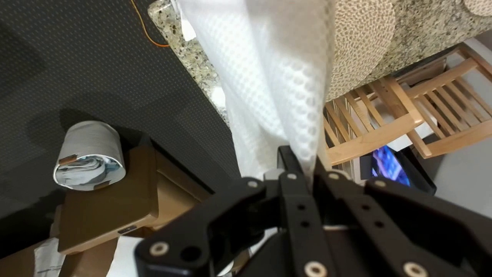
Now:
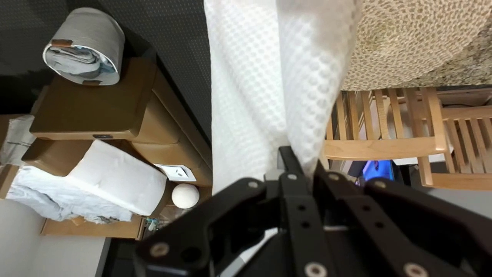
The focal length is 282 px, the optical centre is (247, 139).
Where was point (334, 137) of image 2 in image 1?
[329, 146]
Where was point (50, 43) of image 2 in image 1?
[58, 163]
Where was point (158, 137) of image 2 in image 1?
[176, 212]
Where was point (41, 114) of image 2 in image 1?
[64, 232]
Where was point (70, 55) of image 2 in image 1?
[77, 168]
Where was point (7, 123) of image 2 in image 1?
[32, 254]
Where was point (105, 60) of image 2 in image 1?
[108, 161]
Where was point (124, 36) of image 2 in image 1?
[118, 134]
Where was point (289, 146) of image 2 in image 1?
moved
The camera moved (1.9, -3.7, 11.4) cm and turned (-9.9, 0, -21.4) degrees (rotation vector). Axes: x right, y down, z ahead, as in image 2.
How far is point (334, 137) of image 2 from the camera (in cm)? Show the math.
Same point in image 1: (329, 146)
Lens distortion: small
With the camera's turn undone = (329, 146) rotated by (9.9, 0, 21.4) degrees = (330, 128)
Disparity in y = 128 − 137 = -9 px, too small to triangulate
Depth ≈ 99.7 cm
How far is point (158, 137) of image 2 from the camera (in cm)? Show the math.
Same point in image 1: (176, 212)
Lens distortion: small
With the camera's turn undone = (176, 212) rotated by (9.9, 0, 21.4) degrees = (165, 133)
Disparity in x = 165 − 158 = 7 px, too small to triangulate
Depth ≈ 223.3 cm
